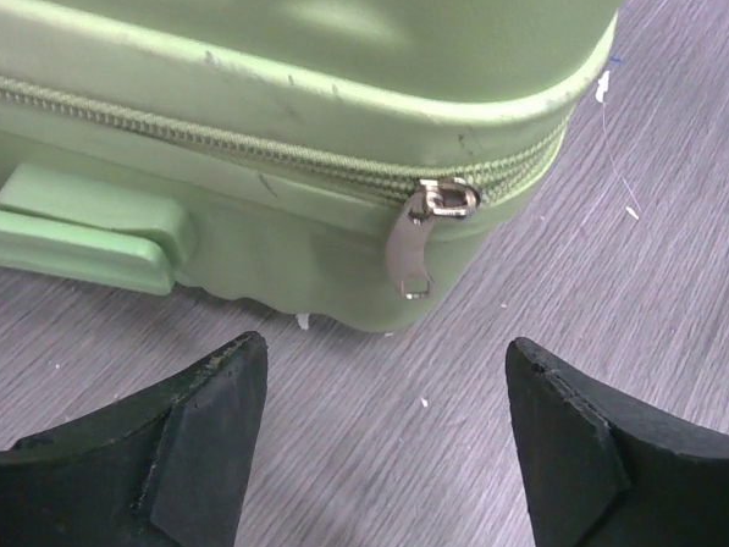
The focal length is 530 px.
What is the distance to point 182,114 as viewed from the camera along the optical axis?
10.3 cm

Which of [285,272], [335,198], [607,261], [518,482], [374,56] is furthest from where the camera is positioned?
[607,261]

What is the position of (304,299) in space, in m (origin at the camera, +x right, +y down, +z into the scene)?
(-0.021, 0.009, 0.188)

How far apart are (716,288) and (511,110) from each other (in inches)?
9.19

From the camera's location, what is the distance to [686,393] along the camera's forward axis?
0.776 feet

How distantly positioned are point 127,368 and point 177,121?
5.49 inches

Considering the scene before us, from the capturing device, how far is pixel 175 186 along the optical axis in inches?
5.25

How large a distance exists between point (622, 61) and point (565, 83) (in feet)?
0.915

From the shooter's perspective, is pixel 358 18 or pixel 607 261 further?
pixel 607 261

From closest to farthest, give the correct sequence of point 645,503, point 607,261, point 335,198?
1. point 645,503
2. point 335,198
3. point 607,261

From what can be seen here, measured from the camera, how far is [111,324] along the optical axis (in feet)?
0.721

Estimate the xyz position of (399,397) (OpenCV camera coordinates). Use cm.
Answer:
(1.5, 5.2, 22.1)

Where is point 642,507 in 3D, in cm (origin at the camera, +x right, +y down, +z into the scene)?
(3.6, 3.1, 6.6)

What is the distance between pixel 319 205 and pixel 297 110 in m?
0.029

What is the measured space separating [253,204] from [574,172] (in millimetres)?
211

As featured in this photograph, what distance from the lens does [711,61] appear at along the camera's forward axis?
1.113 ft

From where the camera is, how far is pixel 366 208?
11.8 cm

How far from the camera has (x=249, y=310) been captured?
0.229 metres

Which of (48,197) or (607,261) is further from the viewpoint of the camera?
(607,261)

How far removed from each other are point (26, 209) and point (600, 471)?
0.143 metres

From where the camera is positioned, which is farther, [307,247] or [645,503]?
[307,247]

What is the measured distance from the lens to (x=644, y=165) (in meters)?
0.293

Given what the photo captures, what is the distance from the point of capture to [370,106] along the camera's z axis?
0.092 metres
